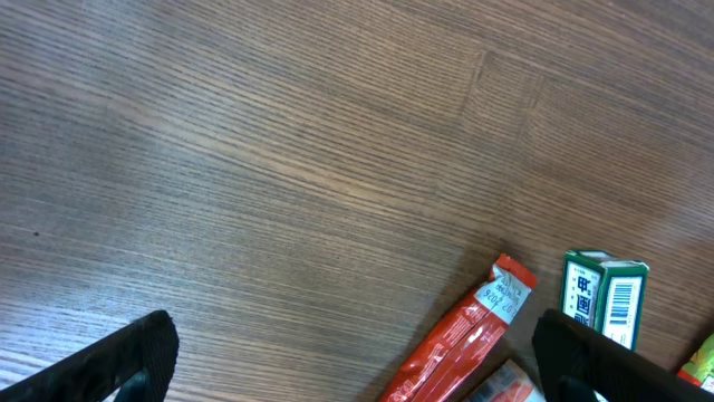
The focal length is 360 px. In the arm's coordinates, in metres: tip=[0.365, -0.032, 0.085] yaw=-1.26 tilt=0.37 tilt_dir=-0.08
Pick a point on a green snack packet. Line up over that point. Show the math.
Green snack packet: at (604, 278)
Where the gripper would land: (329, 243)
Error right in the picture ≈ 0.141 m
Error up in the picture ≈ -0.015 m
Picture right, in the arm's axes = (cos(yaw), sin(yaw)) = (cos(-1.26), sin(-1.26)) = (0.306, -0.952)
Picture up, in the arm's axes = (-sin(yaw), cos(yaw)) = (0.952, 0.306)
Move = error right * picture right + error up * picture up = 0.141 * (0.306, -0.952) + (-0.015) * (0.952, 0.306) = (0.029, -0.139) m
Target = tip + move = (0.365, -0.032) + (0.029, -0.139) = (0.394, -0.171) m
Length of the move = sqrt(0.029^2 + (-0.139)^2) = 0.142 m
Lined up already (within 0.02 m)? 0.142 >= 0.02, so no
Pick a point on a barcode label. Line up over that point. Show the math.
Barcode label: at (623, 292)
Where the gripper would land: (329, 243)
Error right in the picture ≈ 0.150 m
Error up in the picture ≈ -0.022 m
Picture right, in the arm's axes = (cos(yaw), sin(yaw)) = (cos(-1.26), sin(-1.26)) = (0.306, -0.952)
Picture up, in the arm's axes = (-sin(yaw), cos(yaw)) = (0.952, 0.306)
Move = error right * picture right + error up * picture up = 0.150 * (0.306, -0.952) + (-0.022) * (0.952, 0.306) = (0.025, -0.150) m
Target = tip + move = (0.365, -0.032) + (0.025, -0.150) = (0.390, -0.182) m
Length of the move = sqrt(0.025^2 + (-0.150)^2) = 0.152 m
Lined up already (within 0.02 m)? 0.152 >= 0.02, so no
